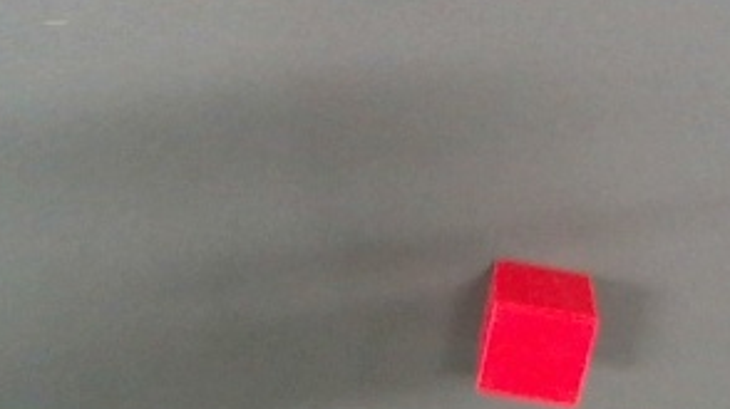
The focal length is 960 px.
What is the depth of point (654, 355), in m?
0.362
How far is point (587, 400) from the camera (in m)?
0.368
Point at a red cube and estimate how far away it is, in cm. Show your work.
Location: (540, 325)
Opposite edges: (527, 398), (550, 269)
Size in pixels = √((550 - 527)² + (398 - 269)²) = 131 px
Real size ≈ 4.6 cm
Depth = focal length · real size / size in pixels = 960 · 4.6 / 131 = 33.7 cm
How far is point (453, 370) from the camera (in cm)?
36.5
